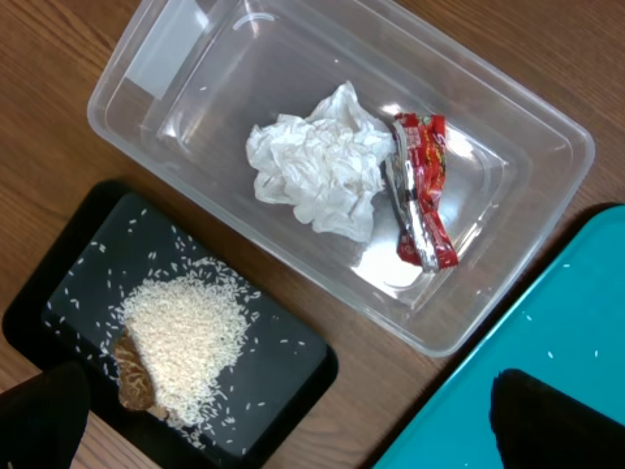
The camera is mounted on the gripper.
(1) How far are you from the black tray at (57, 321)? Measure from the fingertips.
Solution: Roughly 40.6 centimetres.
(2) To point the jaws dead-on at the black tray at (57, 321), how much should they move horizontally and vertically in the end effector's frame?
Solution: Left by 23.6 centimetres, down by 19.1 centimetres.
